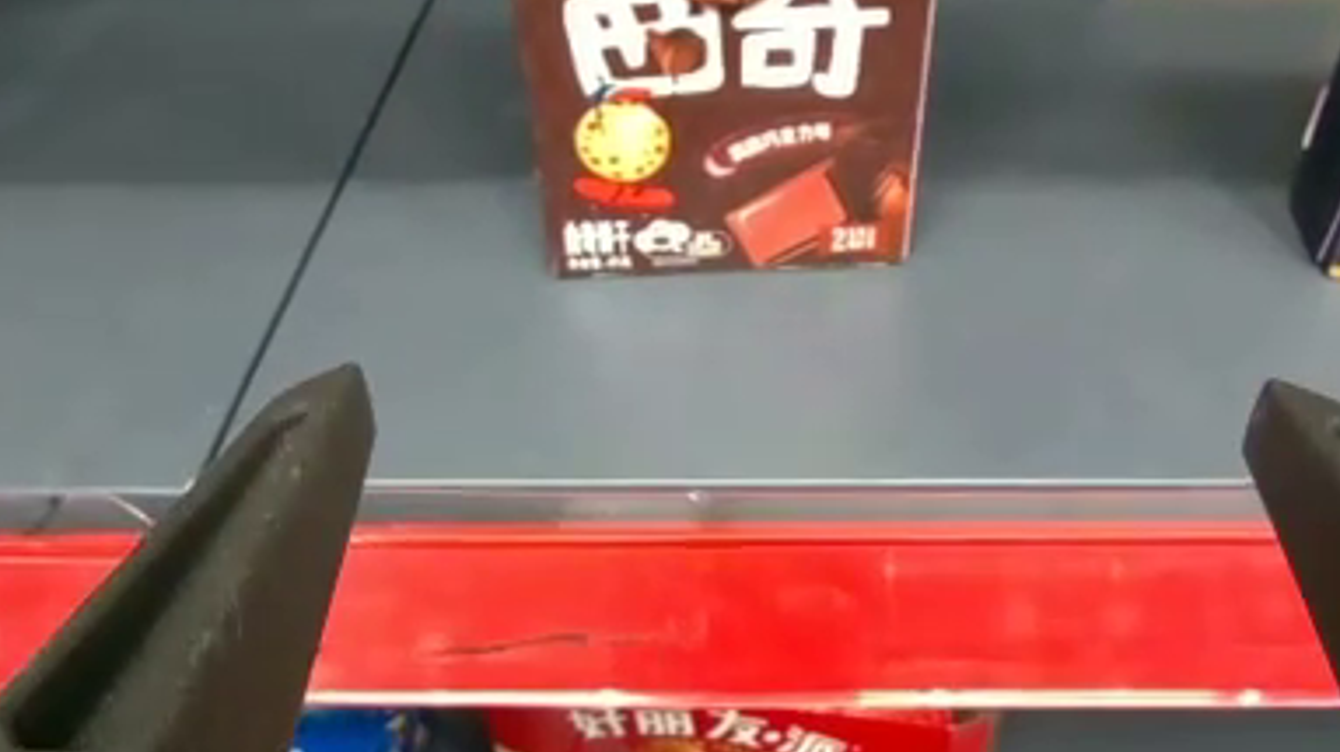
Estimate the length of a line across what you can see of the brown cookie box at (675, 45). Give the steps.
Actual span ≈ 9.1 cm
Opposite edges: (519, 45), (932, 45)
Span in the image = 932 - 519 = 413 px
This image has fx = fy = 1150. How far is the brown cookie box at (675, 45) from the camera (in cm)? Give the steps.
Distance = focal length * actual span / span in the image = 1150 * 9.1 / 413 = 25.3 cm
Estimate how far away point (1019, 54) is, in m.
0.381
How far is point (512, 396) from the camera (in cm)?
26.0
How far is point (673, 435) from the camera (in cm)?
24.9
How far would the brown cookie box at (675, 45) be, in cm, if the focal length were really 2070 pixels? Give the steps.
Distance = focal length * actual span / span in the image = 2070 * 9.1 / 413 = 45.6 cm
